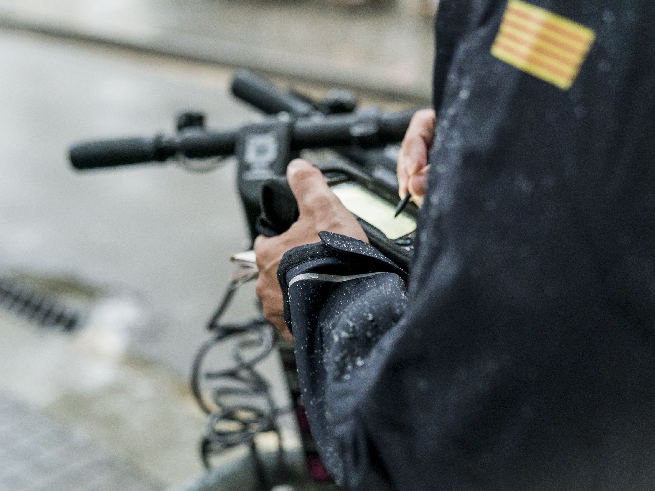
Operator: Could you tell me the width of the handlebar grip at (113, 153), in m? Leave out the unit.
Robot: 0.03
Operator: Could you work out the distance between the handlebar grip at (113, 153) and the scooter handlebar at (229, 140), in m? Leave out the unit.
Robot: 0.16
